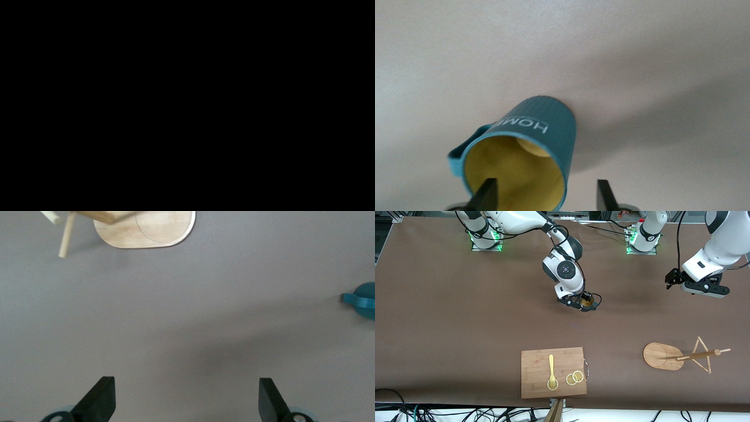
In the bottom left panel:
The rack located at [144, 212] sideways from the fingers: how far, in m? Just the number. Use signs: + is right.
-0.112
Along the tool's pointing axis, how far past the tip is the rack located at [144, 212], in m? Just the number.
0.360
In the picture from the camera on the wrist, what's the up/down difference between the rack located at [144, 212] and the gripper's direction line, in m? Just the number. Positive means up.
+0.191
